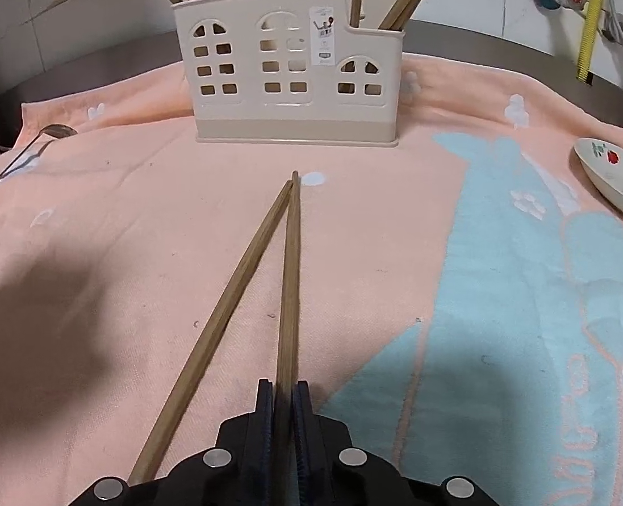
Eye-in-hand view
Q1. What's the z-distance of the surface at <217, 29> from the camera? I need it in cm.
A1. That's 24.3 cm.

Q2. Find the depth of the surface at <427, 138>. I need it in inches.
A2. Looks like 12.8 in.

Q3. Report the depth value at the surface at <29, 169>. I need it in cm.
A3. Estimated at 31.1 cm.

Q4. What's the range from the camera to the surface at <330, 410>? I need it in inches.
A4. Its depth is about 4.7 in.

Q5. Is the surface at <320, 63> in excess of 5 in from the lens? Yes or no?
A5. yes

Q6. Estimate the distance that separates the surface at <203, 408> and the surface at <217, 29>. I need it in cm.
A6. Somewhere around 28.0 cm.

